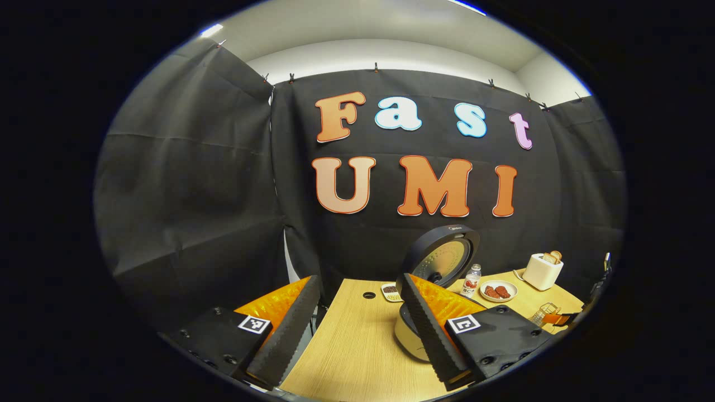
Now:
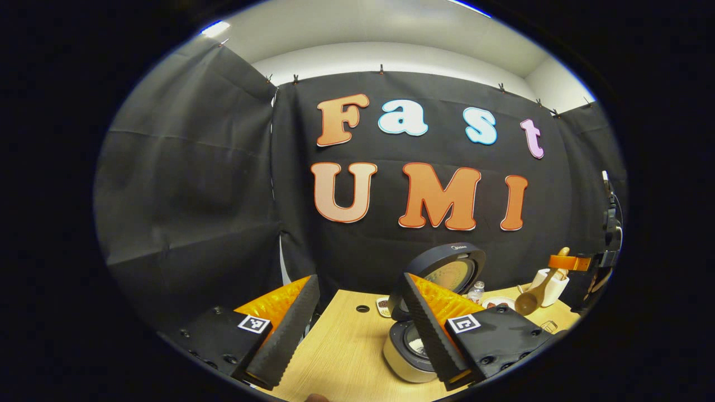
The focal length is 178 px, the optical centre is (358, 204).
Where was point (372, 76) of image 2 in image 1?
[367, 74]
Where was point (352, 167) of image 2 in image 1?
[351, 161]
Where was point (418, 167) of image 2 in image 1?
[414, 160]
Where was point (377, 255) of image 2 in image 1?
[379, 243]
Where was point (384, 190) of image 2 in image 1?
[382, 182]
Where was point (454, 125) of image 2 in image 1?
[447, 120]
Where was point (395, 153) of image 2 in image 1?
[392, 147]
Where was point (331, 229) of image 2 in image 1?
[334, 220]
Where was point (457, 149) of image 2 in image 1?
[449, 142]
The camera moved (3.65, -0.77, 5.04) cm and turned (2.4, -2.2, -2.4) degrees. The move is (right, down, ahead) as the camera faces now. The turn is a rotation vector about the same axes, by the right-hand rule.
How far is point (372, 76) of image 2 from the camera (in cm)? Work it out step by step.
Same point in image 1: (367, 74)
Lens distortion: too large to triangulate
Depth by eye ≈ 72.6 cm
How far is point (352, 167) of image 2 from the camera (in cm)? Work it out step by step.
Same point in image 1: (351, 161)
Lens distortion: small
Without the rotation = (351, 161) rotated by (-2.4, 2.2, 2.4) degrees = (360, 169)
Shift in x = 360 - 352 = 8 px, too small to triangulate
Depth by eye ≈ 77.8 cm
